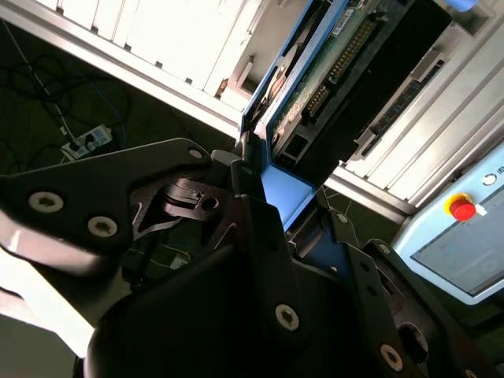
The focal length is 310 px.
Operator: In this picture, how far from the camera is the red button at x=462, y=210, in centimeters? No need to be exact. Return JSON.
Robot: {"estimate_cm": 41}
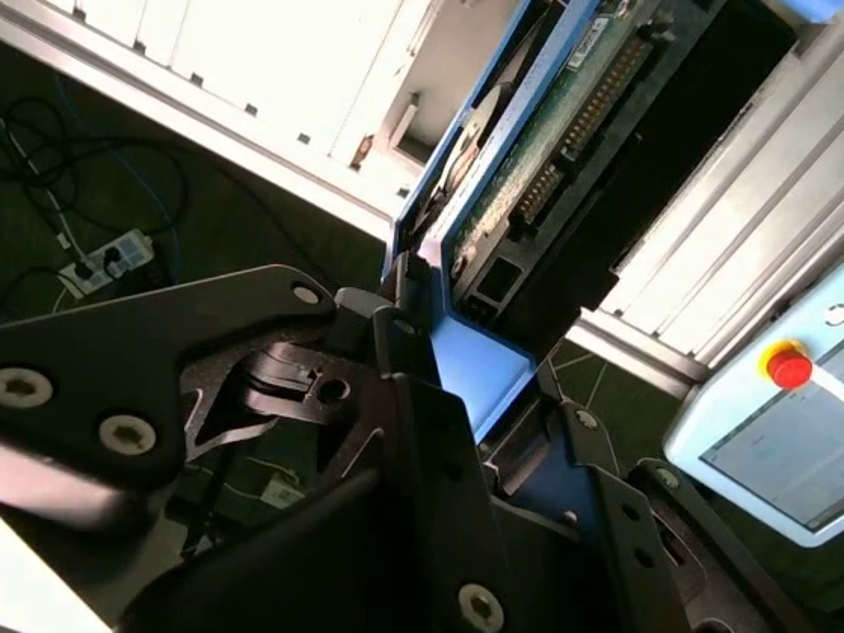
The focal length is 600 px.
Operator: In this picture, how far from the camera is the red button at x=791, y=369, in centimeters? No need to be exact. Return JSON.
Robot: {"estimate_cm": 44}
